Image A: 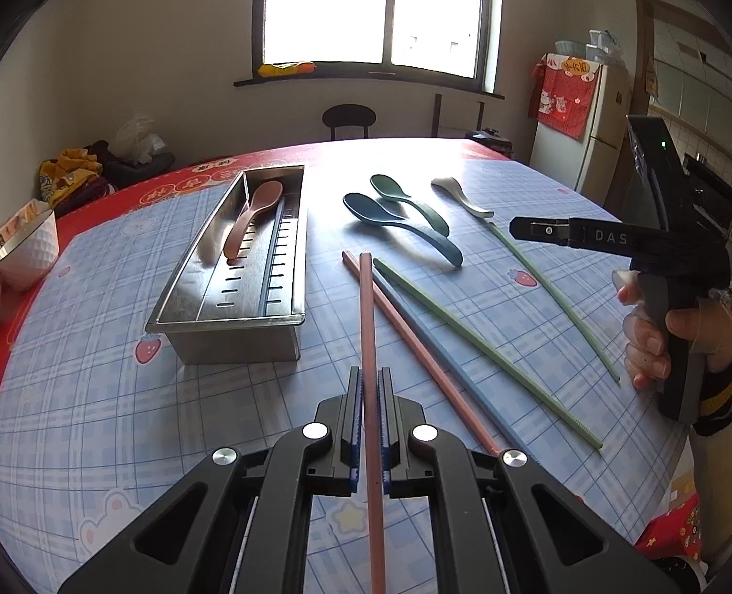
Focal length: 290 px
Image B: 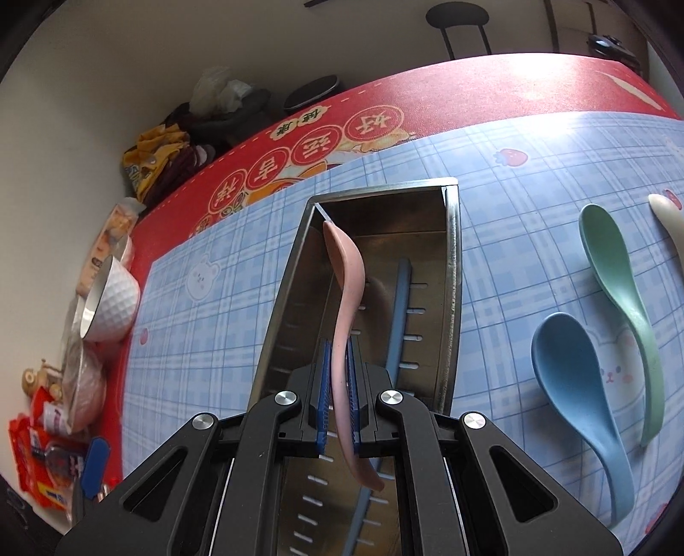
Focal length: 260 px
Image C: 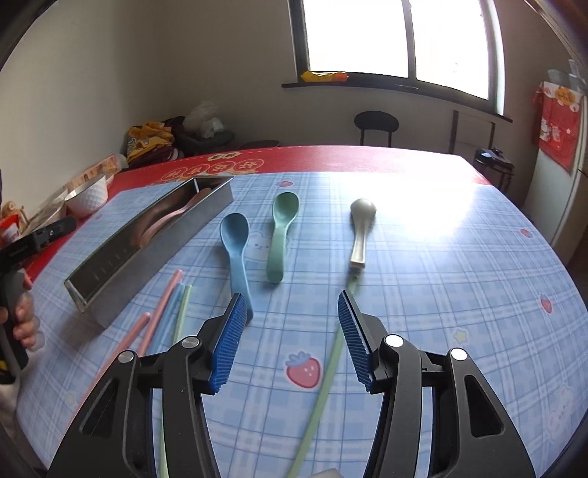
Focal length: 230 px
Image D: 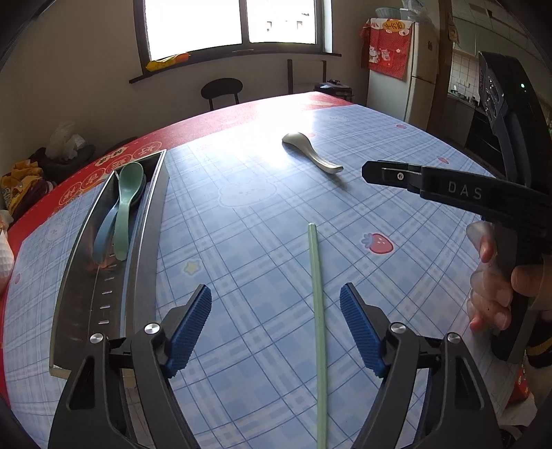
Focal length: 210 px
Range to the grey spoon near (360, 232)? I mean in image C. Approx. 254mm
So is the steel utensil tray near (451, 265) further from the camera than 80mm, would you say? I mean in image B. Yes
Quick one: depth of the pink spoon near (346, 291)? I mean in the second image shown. Approx. 121mm
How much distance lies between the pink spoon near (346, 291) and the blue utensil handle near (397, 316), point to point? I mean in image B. Approx. 44mm
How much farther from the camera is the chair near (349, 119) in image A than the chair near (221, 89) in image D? 161mm
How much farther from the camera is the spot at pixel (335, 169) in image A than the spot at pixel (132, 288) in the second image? 137mm
